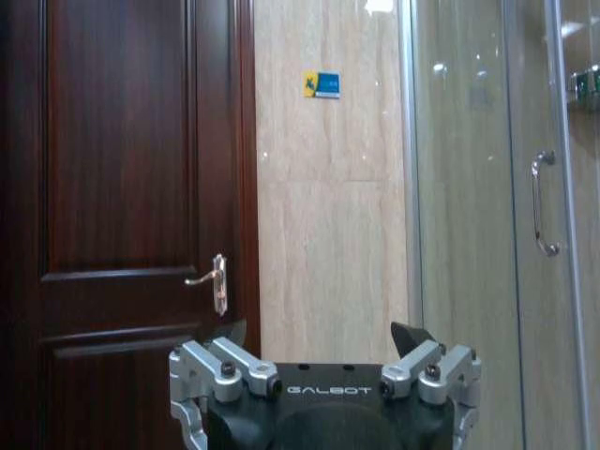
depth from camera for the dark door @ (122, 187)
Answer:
About 952 millimeters.
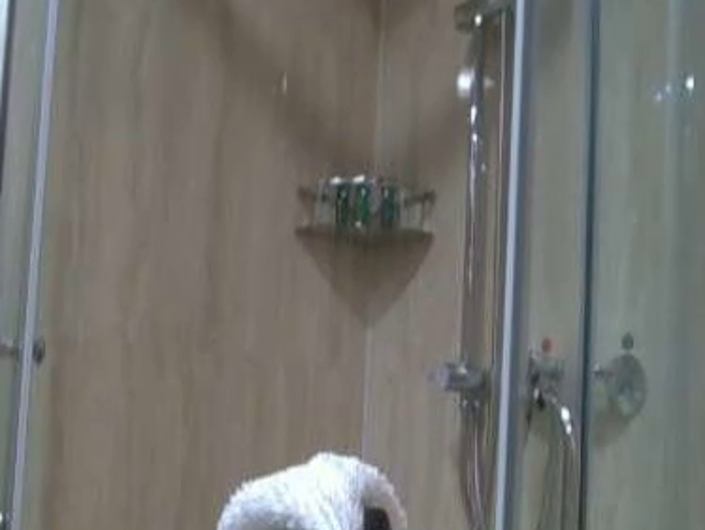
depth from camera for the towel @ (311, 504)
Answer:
About 190 millimeters.
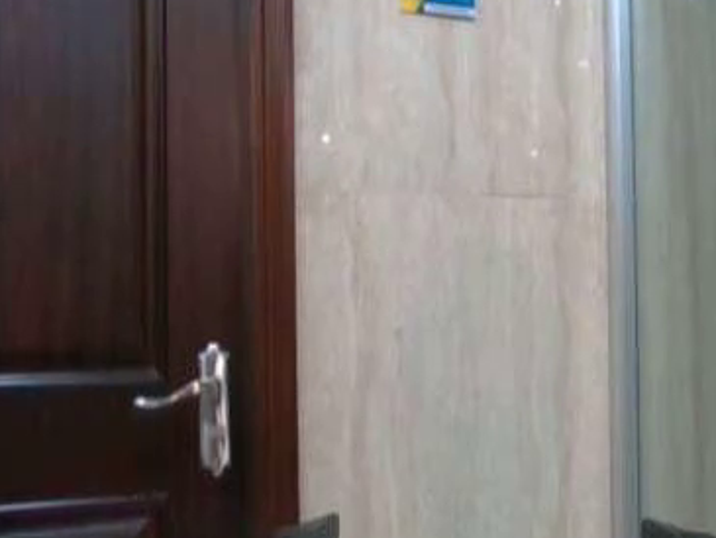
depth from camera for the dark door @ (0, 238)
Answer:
About 997 millimeters.
